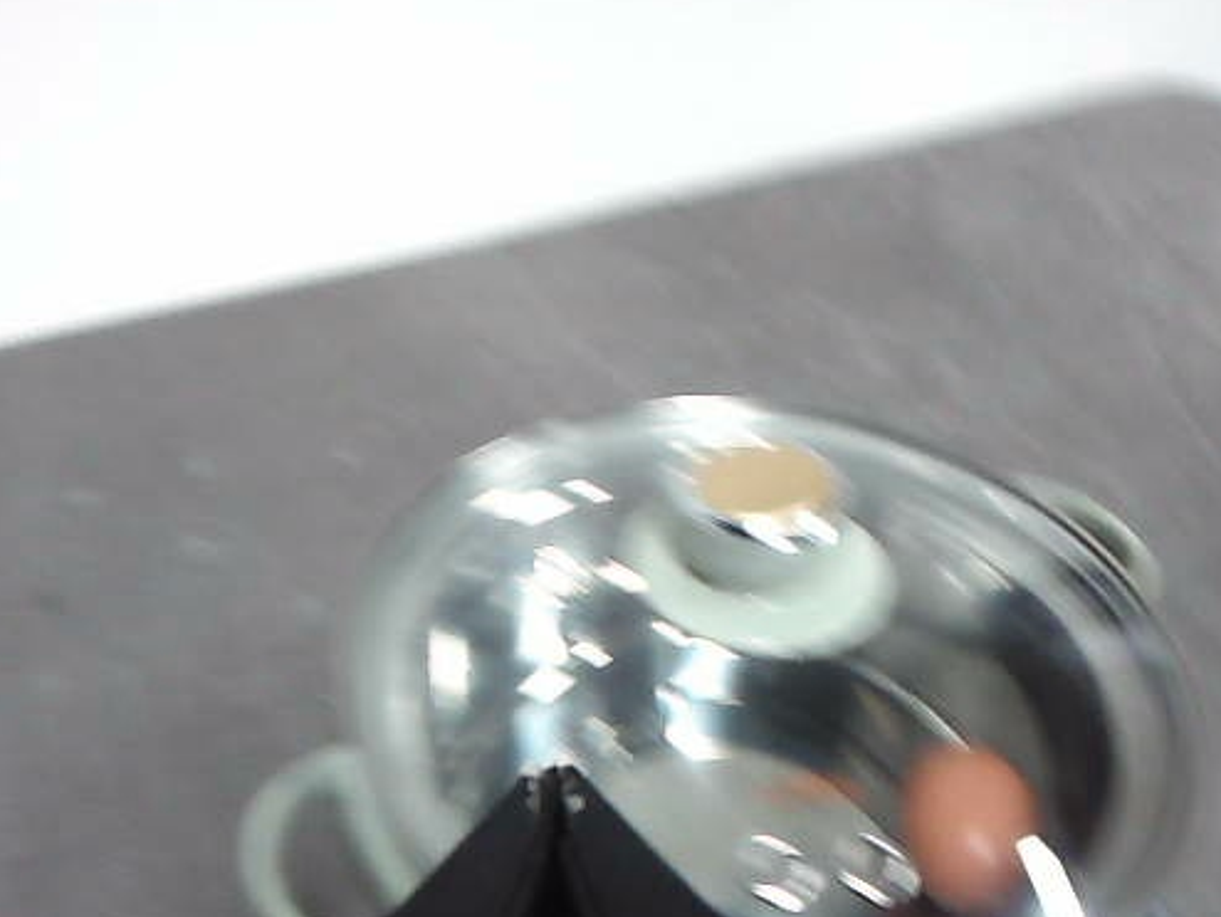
Input: between the lid and the egg seen at (970, 804) which is further from camera
Answer in a sentence.
Output: The more distant is the lid.
Input: What's the minimum gripper opening that fits around the egg seen at (970, 804)? In centimetres, please. No need to be exact. Tell me briefly.
Output: 4 centimetres or so.
